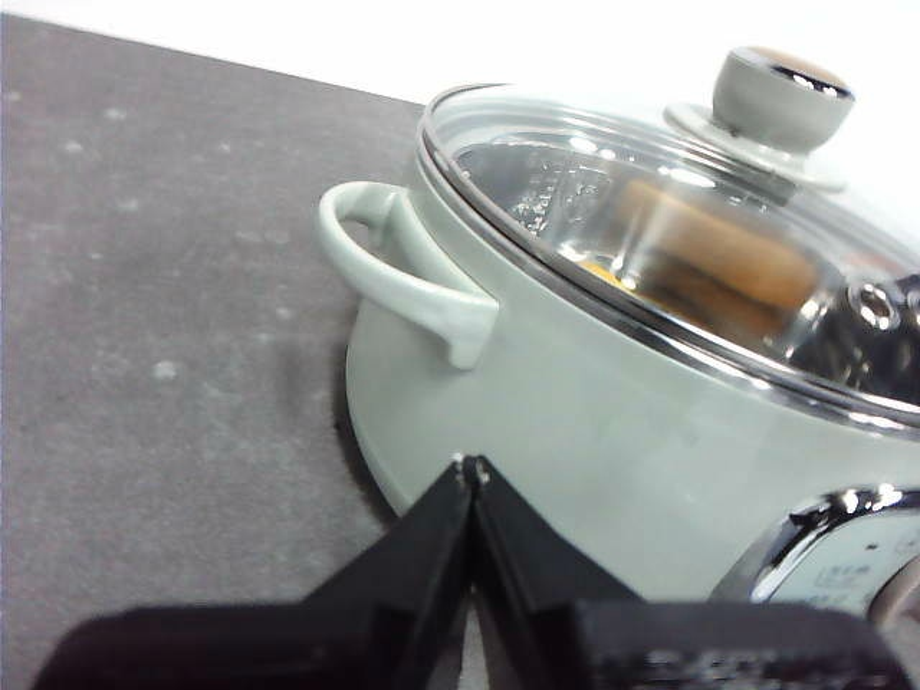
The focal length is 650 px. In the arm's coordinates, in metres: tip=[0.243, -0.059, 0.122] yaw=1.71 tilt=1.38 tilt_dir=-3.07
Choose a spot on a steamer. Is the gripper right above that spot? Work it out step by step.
Steamer: at (575, 417)
Spot straight below the gripper: below the image
Error right in the image ≈ 0.036 m
Error up in the image ≈ 0.047 m
Image right, in the arm's axes = (cos(yaw), sin(yaw)) = (cos(1.71), sin(1.71)) = (-0.139, 0.990)
Image up, in the arm's axes = (-sin(yaw), cos(yaw)) = (-0.990, -0.139)
Move = error right × image right + error up × image up = 0.036 × (-0.139, 0.990) + 0.047 × (-0.990, -0.139) = (-0.052, 0.029) m
Goal = tip + move = (0.243, -0.059) + (-0.052, 0.029) = (0.191, -0.030) m
Length of the move = √((-0.052)² + 0.029²) = 0.060 m
Lined up (within 0.02 m)? 0.060 ≥ 0.02, so no
